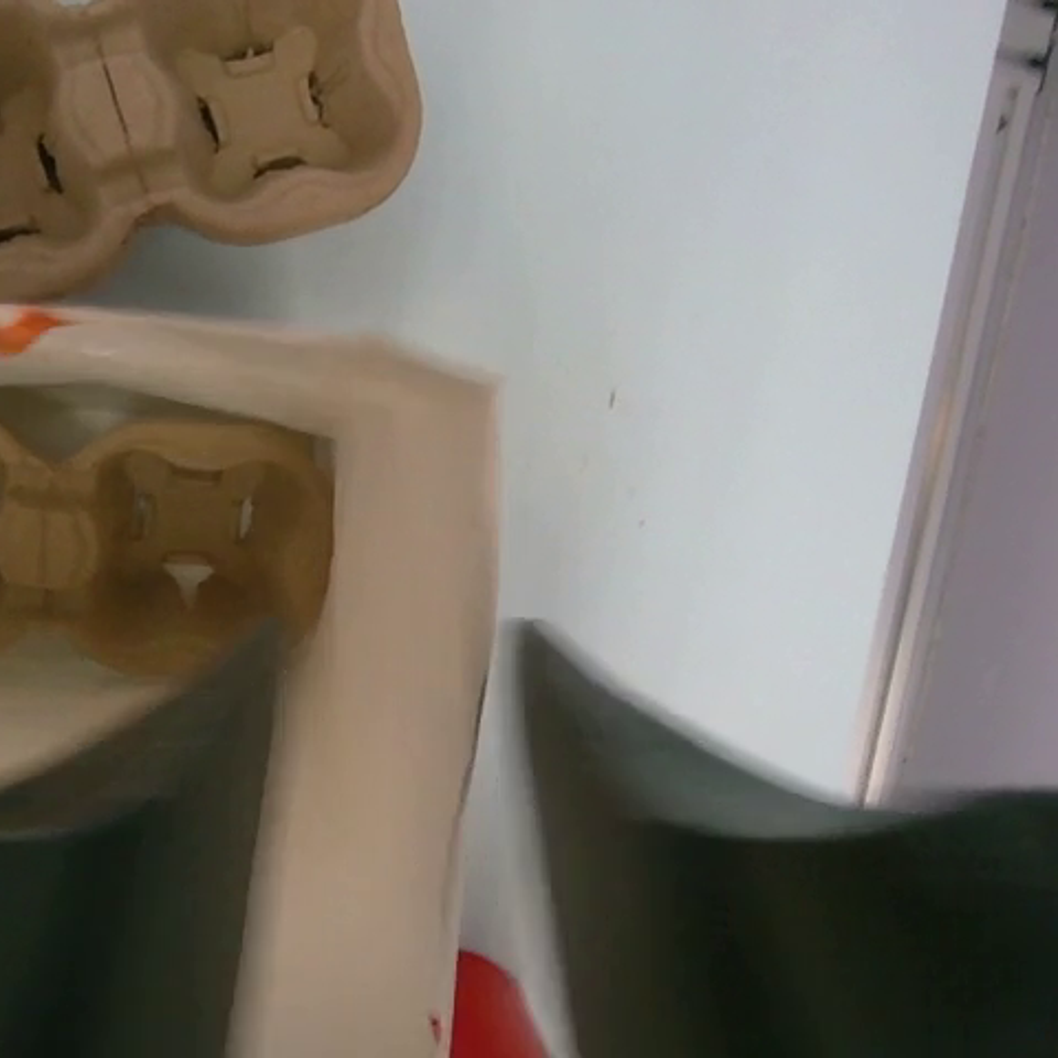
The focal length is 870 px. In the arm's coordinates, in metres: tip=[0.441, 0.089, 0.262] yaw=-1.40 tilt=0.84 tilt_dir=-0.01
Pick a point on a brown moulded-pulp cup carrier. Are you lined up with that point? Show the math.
Brown moulded-pulp cup carrier: pixel (12, 133)
Going straight down, the gripper lands at: (301, 536)
Offset right in the image: about -0.110 m
Offset up in the image: about 0.159 m
Image right, in the arm's axes = (cos(yaw), sin(yaw)) = (cos(-1.40), sin(-1.40)) = (0.170, -0.985)
Image up, in the arm's axes = (-sin(yaw), cos(yaw)) = (0.985, 0.170)
Move = offset right * image right + offset up * image up = -0.110 * (0.170, -0.985) + 0.159 * (0.985, 0.170) = (0.138, 0.135) m
New position = tip + move = (0.441, 0.089) + (0.138, 0.135) = (0.579, 0.224) m
Distance to move = sqrt(0.138^2 + 0.135^2) = 0.193 m
Lined up (within 0.02 m)? 0.193 >= 0.02, so no
